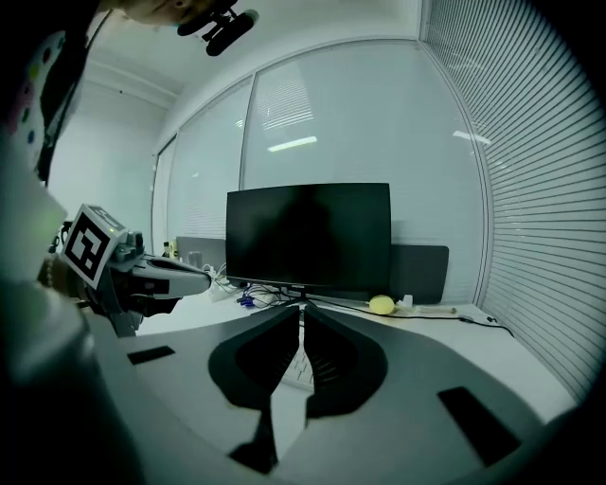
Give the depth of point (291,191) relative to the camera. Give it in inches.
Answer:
Estimated at 19.1 in.
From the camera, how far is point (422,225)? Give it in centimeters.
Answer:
It's roughly 47.6 cm from the lens.
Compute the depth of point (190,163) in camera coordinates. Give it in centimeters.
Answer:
I'd estimate 103.8 cm.
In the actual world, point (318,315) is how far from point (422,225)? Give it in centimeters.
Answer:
61.5 cm
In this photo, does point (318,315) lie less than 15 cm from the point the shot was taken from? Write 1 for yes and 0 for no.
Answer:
1
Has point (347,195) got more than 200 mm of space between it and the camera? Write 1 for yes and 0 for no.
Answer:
1
